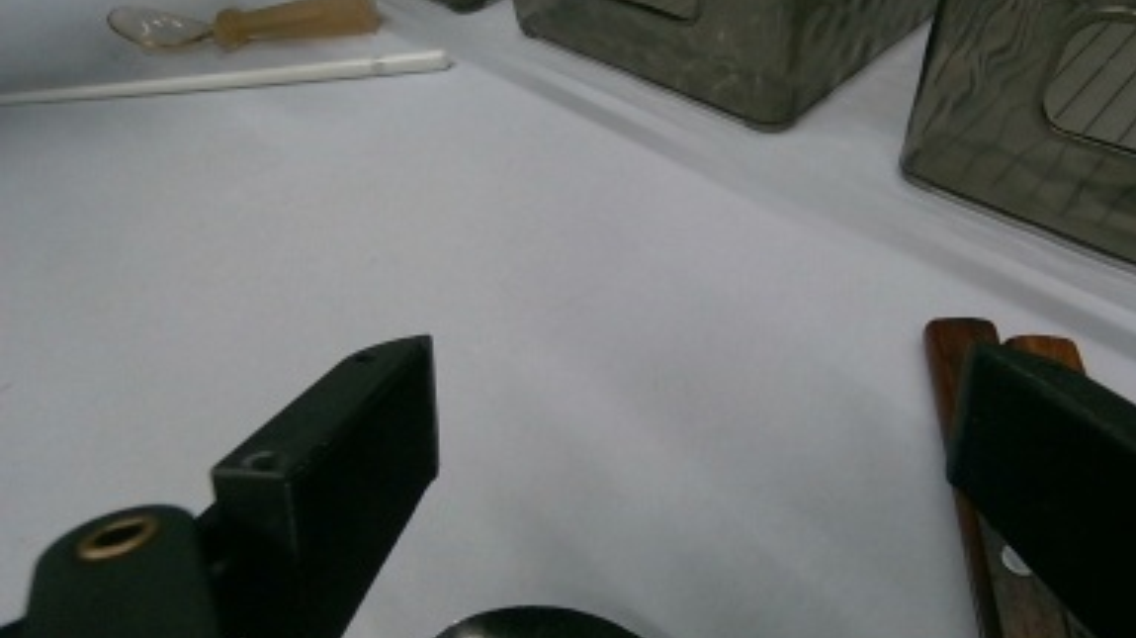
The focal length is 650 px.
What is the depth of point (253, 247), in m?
0.214
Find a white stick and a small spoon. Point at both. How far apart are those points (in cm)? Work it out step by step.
White stick: pixel (223, 78), depth ≈ 29.3 cm
Small spoon: pixel (247, 25), depth ≈ 31.4 cm
Offset across the image ≈ 3.4 cm
Depth offset = 31.4 − 29.3 = 2.1 cm
Total distance = √(offset across the image² + depth offset²) = √(3.4² + 2.1²) = 4.0 cm
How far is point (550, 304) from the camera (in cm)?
18.2
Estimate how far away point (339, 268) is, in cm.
20.2
